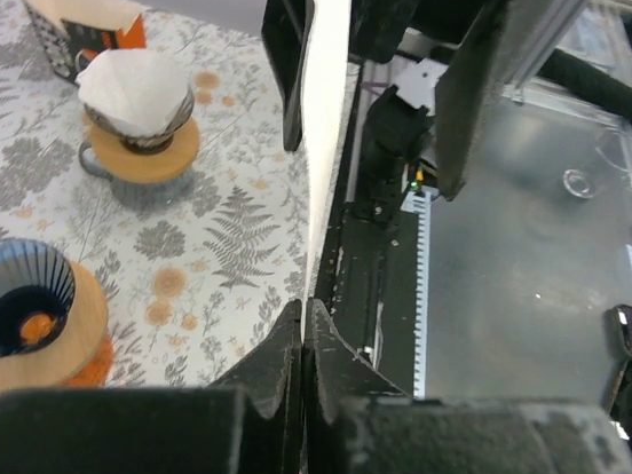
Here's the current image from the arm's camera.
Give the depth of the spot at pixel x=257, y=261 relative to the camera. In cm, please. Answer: 58.4
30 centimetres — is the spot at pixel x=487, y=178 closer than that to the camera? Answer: No
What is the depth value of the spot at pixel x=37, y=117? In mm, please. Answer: 628
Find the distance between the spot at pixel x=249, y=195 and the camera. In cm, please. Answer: 63.5
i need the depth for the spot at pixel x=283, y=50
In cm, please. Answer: 18.6
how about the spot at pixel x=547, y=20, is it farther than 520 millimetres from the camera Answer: Yes
